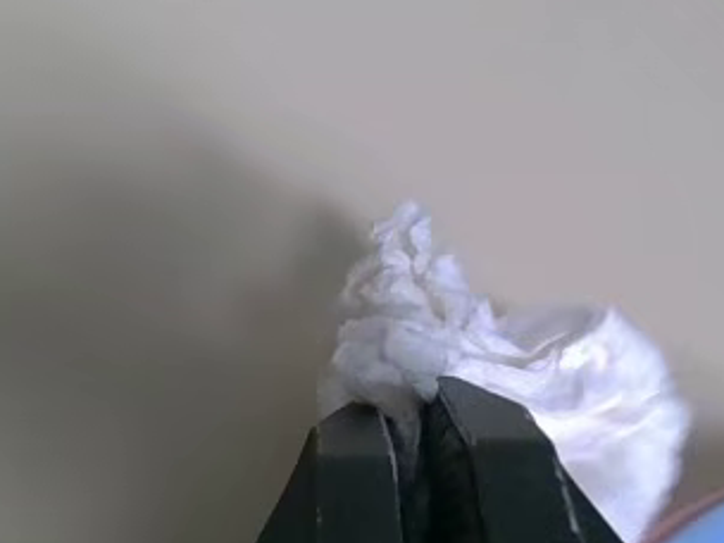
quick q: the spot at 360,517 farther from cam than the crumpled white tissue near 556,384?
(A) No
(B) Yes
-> (A) No
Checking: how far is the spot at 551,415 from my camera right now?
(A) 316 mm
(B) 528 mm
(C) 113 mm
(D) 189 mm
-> (C) 113 mm
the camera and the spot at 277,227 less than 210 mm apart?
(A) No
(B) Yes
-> (B) Yes
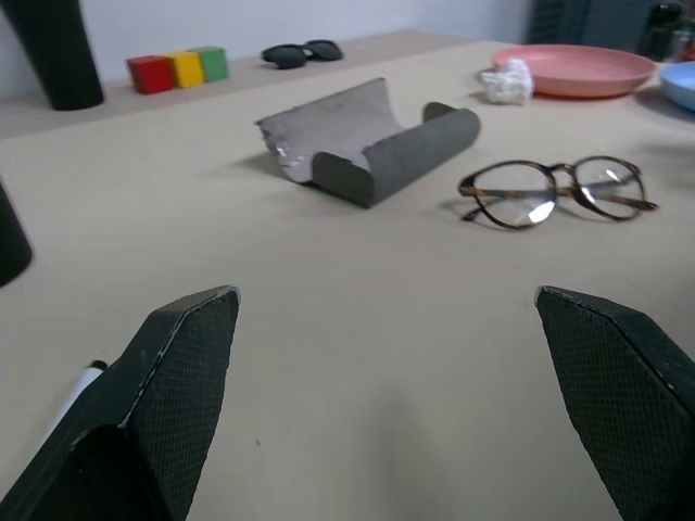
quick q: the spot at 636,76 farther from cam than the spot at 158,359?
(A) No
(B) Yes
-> (B) Yes
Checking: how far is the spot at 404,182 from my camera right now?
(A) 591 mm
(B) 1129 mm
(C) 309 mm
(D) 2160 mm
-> (C) 309 mm
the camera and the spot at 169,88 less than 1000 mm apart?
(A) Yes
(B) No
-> (A) Yes
